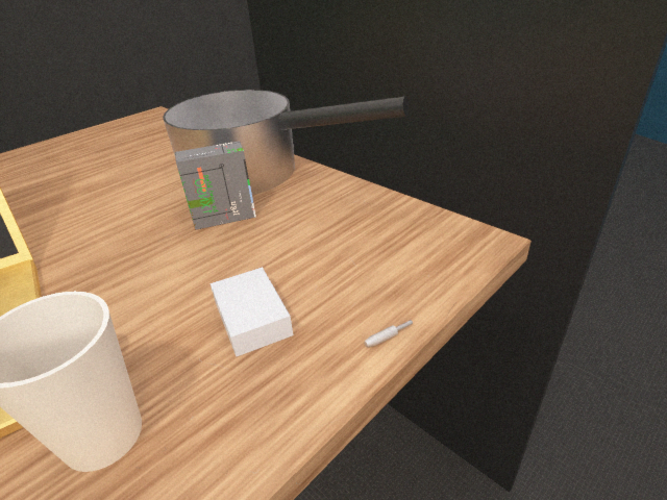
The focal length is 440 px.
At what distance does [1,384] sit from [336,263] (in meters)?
0.30

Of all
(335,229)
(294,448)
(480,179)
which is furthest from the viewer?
(480,179)

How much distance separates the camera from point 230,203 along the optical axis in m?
0.53

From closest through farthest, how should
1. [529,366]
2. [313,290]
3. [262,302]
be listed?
[262,302]
[313,290]
[529,366]

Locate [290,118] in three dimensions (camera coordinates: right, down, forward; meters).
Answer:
(-0.055, -0.167, 0.562)

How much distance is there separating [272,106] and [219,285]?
36.2 cm

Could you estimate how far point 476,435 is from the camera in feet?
3.80

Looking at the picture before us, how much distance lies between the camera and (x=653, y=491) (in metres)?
1.15

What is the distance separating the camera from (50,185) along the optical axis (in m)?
0.66

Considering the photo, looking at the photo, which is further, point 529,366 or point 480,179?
point 529,366

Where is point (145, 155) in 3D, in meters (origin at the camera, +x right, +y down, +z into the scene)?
(-0.311, -0.156, 0.732)

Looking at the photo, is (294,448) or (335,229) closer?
(294,448)

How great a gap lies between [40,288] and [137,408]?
0.752 feet

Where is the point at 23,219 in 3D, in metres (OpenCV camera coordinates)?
(-0.405, -0.040, 0.579)

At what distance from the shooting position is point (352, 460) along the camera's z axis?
1266 mm

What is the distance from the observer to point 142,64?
2.43 meters

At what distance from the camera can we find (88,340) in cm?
30.0

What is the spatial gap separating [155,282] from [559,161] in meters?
0.61

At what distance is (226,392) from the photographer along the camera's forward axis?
337 mm

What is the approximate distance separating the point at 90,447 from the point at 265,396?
0.379 feet

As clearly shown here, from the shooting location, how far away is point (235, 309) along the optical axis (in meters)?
0.38

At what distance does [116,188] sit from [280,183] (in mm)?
241

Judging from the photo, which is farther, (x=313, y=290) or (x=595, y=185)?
(x=595, y=185)
